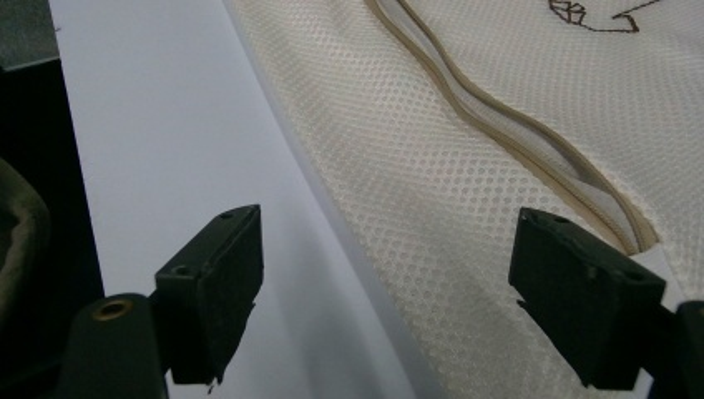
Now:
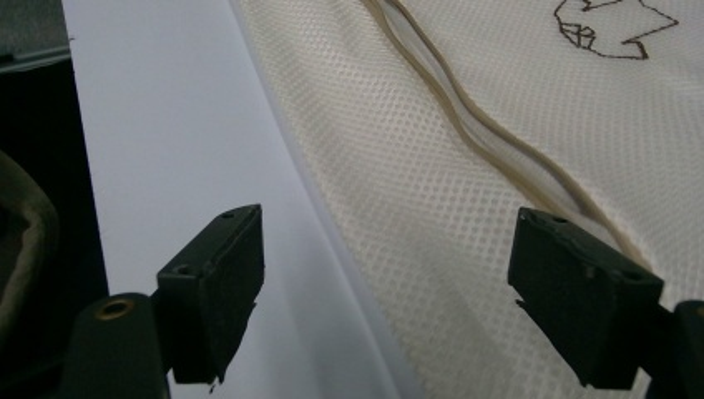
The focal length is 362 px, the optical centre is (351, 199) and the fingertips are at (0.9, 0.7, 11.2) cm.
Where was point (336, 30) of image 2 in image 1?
[326, 13]
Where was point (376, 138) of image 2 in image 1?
[370, 116]
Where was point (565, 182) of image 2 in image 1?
[563, 148]
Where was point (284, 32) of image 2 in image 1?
[274, 17]
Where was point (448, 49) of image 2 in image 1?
[439, 28]
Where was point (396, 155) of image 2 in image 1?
[391, 132]
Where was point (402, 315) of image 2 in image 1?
[411, 297]
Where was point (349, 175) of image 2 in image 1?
[344, 151]
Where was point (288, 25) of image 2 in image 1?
[278, 10]
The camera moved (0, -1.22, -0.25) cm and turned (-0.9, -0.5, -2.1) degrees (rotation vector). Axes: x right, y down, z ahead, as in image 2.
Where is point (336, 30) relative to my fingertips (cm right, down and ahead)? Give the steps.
Match in image 1: (326, 13)
Lens distortion: small
Corrected for the turn = (326, 13) rotated by (0.9, 0.5, 2.1) degrees = (336, 5)
Shift in y = 5 - 30 = -25 px
Pixels from centre = 5 - 199 = -194 px
Depth = (focal length · move down - pixels from centre · move ahead) / shift = (362 · (-1.22) - (-194) · (-0.25)) / (-25) = (-441.64 - 48.5) / (-25) = -490.14 / (-25) = 19.6 cm
Right of the camera = (x - centre x) · depth / focal length = (336 - 351) · 19.6 / 362 = -0.8 cm
Down from the camera = (y - centre y) · depth / focal length = (30 - 199) · 19.6 / 362 = -9.2 cm
Offset = (right, down, depth) - fingertips = (-0.8, -9.2, 19.6) - (0.9, 0.7, 11.2) = (-1.7, -9.9, 8.4) cm
Is that point where the fingertips would close? no
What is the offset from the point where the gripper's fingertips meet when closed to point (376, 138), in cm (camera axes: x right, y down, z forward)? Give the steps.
Match in image 1: (370, 116)
Lens distortion: small
Corrected for the turn = (370, 116) rotated by (0.9, 0.5, 2.1) degrees = (376, 111)
Shift in y = 111 - 138 = -27 px
Pixels from centre = 111 - 199 = -88 px
Depth = (focal length · move down - pixels from centre · move ahead) / shift = (362 · (-1.22) - (-88) · (-0.25)) / (-27) = (-441.64 - 22) / (-27) = -463.64 / (-27) = 17.2 cm
Right of the camera = (x - centre x) · depth / focal length = (376 - 351) · 17.2 / 362 = 1.2 cm
Down from the camera = (y - centre y) · depth / focal length = (138 - 199) · 17.2 / 362 = -2.9 cm
Offset = (right, down, depth) - fingertips = (1.2, -2.9, 17.2) - (0.9, 0.7, 11.2) = (0.3, -3.6, 6.0) cm
Is that point where the fingertips would close? no
